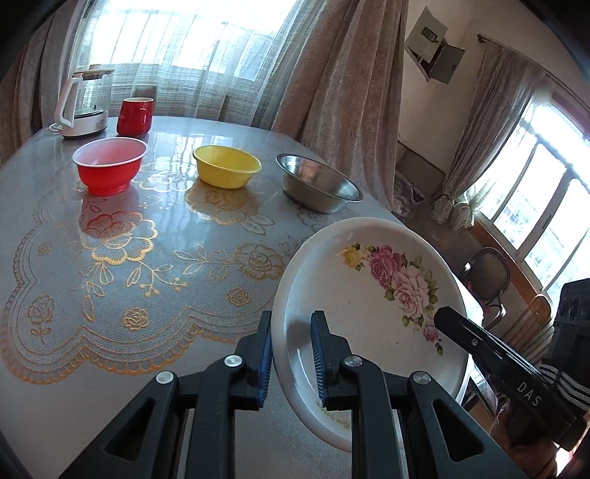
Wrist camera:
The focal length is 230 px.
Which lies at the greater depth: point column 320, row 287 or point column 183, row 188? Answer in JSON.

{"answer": "point column 183, row 188"}

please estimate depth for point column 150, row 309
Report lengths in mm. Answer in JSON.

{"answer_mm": 153}

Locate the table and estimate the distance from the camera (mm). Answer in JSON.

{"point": [111, 258], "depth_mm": 164}

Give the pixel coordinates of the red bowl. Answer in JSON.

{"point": [110, 170]}

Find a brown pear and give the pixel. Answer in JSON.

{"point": null}

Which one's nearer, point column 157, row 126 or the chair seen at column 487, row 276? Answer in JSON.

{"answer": "point column 157, row 126"}

